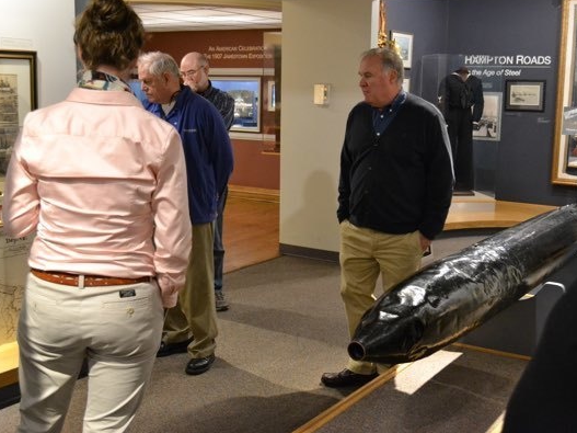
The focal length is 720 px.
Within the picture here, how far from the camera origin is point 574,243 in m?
3.07

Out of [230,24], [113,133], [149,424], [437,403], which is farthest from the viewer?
[230,24]

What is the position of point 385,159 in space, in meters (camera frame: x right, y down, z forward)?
(0.42, -0.25, 3.11)

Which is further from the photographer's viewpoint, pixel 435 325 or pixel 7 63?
pixel 7 63

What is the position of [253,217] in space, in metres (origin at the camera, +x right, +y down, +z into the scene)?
(-0.41, 0.01, 8.35)

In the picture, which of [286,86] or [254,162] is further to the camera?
[254,162]

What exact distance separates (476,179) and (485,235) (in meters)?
0.82

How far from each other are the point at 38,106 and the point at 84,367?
1.29 meters

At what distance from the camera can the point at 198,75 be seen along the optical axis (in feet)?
14.6

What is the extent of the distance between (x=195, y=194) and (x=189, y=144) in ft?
0.80

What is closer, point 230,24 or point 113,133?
point 113,133

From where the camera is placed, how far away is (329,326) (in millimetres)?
4489

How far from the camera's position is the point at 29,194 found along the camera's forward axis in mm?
1968

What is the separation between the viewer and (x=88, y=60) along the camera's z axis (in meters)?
1.95

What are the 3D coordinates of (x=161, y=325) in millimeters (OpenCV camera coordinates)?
(-356, 304, 2028)

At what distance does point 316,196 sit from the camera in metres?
6.12

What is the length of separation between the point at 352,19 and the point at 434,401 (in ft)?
13.1

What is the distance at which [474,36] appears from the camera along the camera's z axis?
8.47 m

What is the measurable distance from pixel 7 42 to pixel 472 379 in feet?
8.20

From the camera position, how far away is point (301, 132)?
614cm

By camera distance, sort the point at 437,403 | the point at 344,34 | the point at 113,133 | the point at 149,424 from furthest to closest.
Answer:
the point at 344,34 > the point at 149,424 > the point at 437,403 > the point at 113,133

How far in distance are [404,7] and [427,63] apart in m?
0.64

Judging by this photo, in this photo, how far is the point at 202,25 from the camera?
32.0 ft
